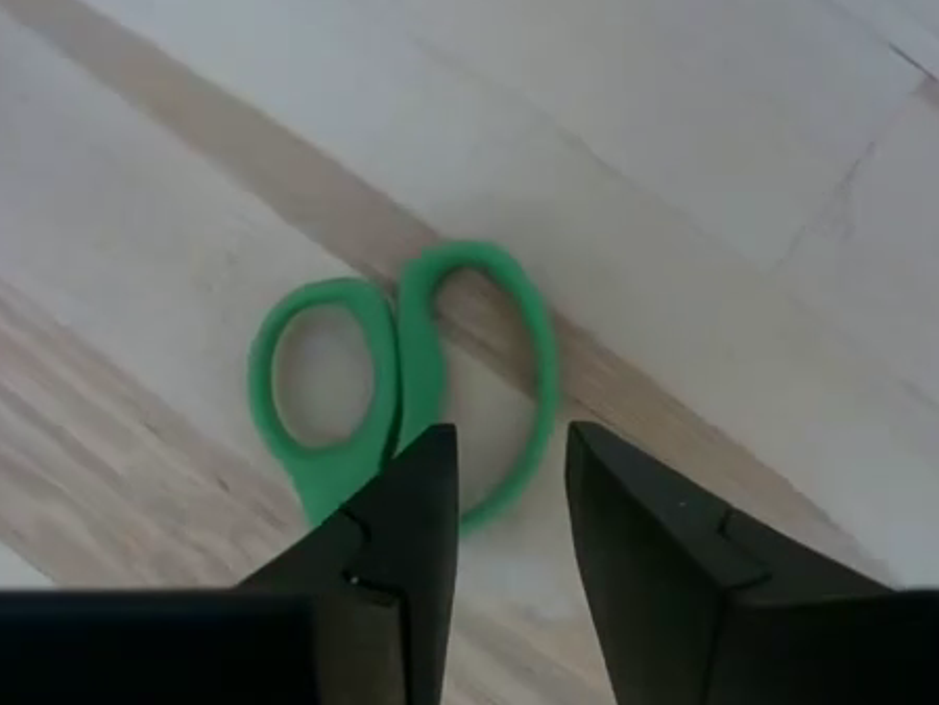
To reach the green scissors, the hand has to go left.
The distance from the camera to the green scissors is 5 inches.
